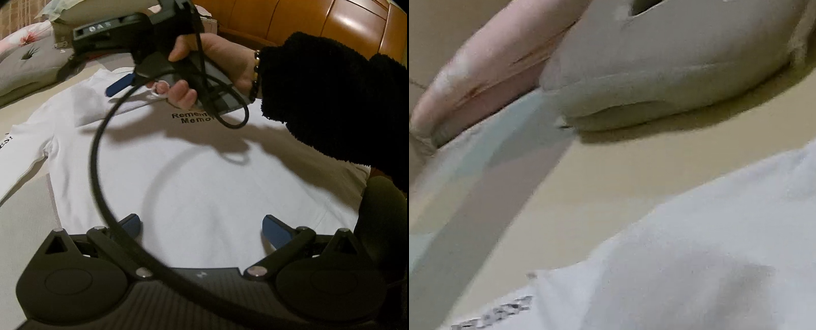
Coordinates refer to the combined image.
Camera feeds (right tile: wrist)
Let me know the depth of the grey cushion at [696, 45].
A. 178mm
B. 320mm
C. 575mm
B
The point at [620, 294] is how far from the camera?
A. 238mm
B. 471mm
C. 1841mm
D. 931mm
A
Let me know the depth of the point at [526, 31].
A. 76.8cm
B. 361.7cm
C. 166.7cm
A
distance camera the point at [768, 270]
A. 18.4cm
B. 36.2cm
A
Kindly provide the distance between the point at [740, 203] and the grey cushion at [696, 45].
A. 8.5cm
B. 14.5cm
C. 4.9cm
B
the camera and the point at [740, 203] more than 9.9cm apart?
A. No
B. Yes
B
